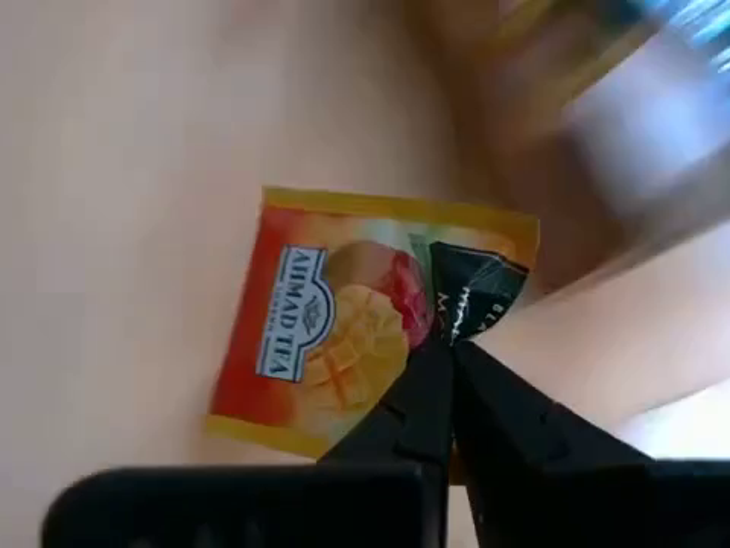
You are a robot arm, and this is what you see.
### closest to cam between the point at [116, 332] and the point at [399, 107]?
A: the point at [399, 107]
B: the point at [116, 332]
B

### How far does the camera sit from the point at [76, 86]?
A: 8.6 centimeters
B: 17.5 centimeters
B

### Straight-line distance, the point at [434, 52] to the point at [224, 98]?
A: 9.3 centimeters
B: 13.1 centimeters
B

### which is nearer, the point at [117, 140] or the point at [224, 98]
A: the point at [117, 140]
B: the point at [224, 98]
A

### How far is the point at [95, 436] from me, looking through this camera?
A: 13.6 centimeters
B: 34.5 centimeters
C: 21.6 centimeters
A

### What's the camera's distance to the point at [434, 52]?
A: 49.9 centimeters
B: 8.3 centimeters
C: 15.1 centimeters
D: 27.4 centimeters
D

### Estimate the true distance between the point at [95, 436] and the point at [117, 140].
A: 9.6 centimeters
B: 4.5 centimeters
A

